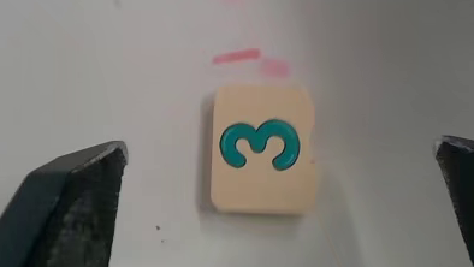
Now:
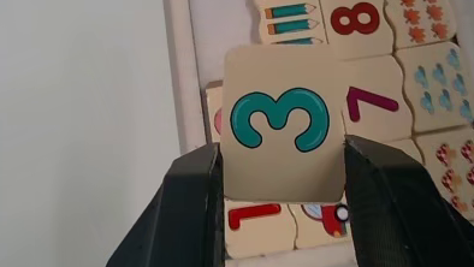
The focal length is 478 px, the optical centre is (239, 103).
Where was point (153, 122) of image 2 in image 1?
out of view
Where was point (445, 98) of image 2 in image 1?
out of view
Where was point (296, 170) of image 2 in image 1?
out of view
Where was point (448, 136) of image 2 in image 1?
out of view
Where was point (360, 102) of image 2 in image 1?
out of view
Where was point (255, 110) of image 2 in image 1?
out of view
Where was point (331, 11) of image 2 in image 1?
out of view
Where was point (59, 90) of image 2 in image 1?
out of view
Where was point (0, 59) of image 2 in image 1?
out of view
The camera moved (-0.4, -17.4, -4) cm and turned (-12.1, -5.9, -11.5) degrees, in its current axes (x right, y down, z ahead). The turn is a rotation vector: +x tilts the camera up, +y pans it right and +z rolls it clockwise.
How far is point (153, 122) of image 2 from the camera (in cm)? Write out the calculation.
Match in image 1: out of view, so can't triangulate
Depth ≈ 20.0 cm
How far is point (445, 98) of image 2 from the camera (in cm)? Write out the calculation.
Match in image 1: out of view, so can't triangulate
Depth ≈ 20.1 cm
